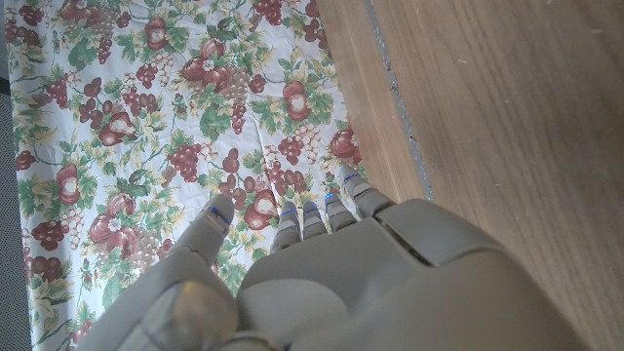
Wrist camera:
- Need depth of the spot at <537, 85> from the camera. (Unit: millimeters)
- 109 mm.
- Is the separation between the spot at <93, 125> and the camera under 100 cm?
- Yes.
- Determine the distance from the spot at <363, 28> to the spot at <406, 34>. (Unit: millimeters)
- 118 mm.
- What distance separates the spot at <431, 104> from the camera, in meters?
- 0.198 m.
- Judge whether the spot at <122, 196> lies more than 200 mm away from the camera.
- Yes.
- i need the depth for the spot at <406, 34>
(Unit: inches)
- 8.2 in.
